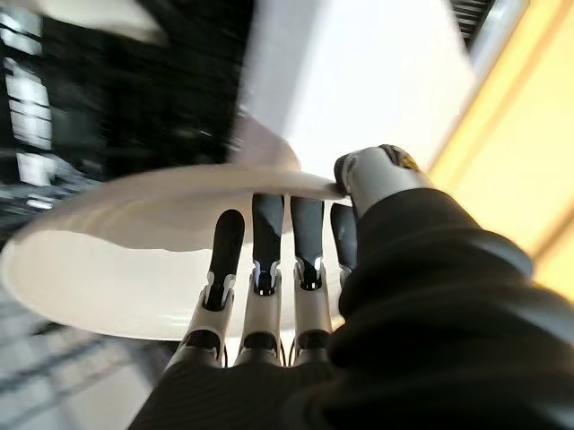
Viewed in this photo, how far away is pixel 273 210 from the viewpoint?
117 mm

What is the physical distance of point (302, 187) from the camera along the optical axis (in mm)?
107

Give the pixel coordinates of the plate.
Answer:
[100,270]

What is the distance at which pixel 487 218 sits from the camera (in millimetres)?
655

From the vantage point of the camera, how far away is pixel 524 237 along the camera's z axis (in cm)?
62.5
